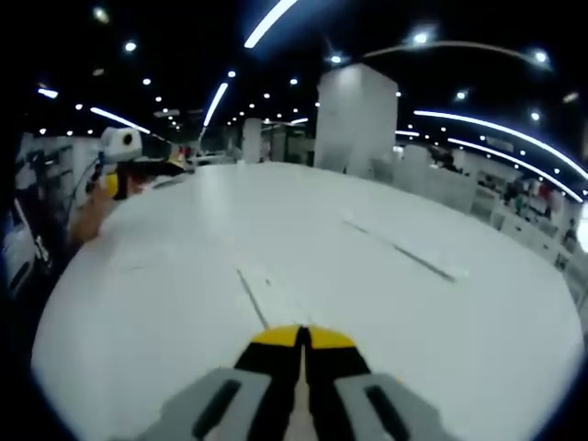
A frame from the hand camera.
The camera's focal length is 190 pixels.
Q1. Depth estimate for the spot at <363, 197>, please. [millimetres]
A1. 549

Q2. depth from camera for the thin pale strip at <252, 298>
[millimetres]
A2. 173

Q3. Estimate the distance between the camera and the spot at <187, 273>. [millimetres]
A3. 196

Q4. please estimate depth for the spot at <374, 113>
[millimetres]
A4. 2445

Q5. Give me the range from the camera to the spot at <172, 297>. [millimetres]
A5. 158

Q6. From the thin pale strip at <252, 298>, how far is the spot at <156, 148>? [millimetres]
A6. 6056

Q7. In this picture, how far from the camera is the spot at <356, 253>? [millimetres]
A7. 258

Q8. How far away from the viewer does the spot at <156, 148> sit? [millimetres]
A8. 3924

